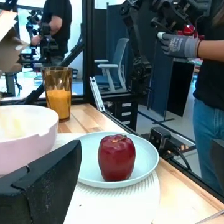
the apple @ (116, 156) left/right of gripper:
Left
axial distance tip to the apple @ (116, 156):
19 cm
